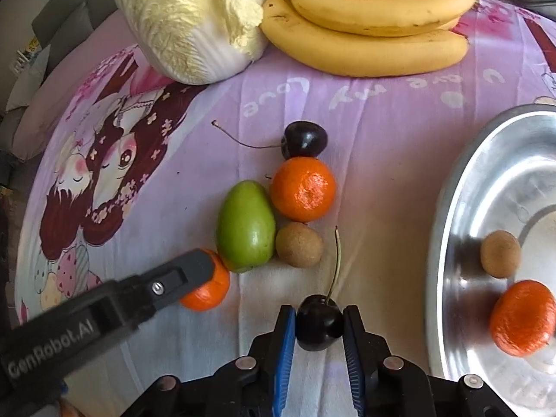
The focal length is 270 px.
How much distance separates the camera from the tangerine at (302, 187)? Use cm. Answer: Depth: 13.9 centimeters.
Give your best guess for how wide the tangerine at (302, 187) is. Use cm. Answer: Approximately 3.6 centimeters.
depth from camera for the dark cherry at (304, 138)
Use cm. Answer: The depth is 14.9 centimeters.
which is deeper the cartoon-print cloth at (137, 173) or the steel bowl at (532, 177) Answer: That would be the cartoon-print cloth.
